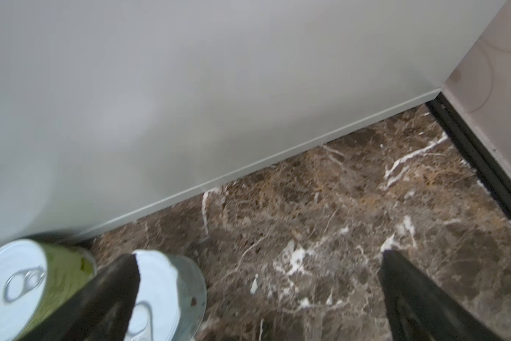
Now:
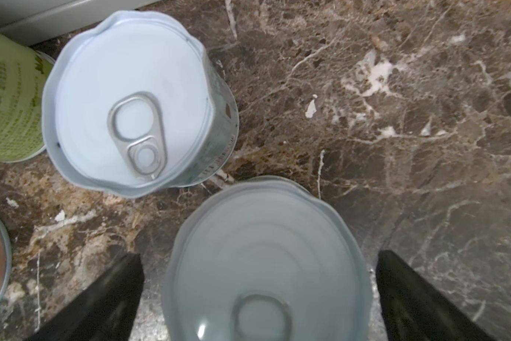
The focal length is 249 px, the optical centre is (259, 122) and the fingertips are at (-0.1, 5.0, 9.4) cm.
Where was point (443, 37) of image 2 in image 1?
[335, 229]
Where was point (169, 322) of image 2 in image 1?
out of view
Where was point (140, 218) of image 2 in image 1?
out of view
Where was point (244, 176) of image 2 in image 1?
out of view
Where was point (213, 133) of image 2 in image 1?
[181, 325]
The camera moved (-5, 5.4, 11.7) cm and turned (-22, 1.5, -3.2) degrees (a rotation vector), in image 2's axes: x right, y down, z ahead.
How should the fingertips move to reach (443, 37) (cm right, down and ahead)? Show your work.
In image 1: (335, 229)
Lens distortion: small
Corrected for the turn = (335, 229) rotated by (22, -1.5, 3.2) degrees = (319, 131)
Parallax in x = 319 - 443 = -124 px
Pixels from centre = 319 - 259 = 60 px
Depth = (focal length × move right - pixels from centre × move ahead) / parallax = (249 × (-5) - 60 × 11.7) / (-124) = (-1245 - 702) / (-124) = -1947 / (-124) = 15.7 cm
Right of the camera ≈ 11.7 cm
Down from the camera ≈ -5.0 cm
From the fingertips = (right, down, depth) - fingertips = (11.7, -5.0, 15.7) - (-0.1, 5.0, 9.4) = (11.8, -10.0, 6.3) cm
Between the fingers? no
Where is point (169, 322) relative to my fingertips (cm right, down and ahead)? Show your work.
In image 1: out of view, so can't triangulate
Depth by eye ≈ 8.5 cm
Right of the camera ≈ -3.1 cm
Down from the camera ≈ 6.4 cm
From the fingertips = (right, down, depth) - fingertips = (-3.1, 6.4, 8.5) - (-0.1, 5.0, 9.4) = (-3.0, 1.4, -0.9) cm
Between the fingers? maybe
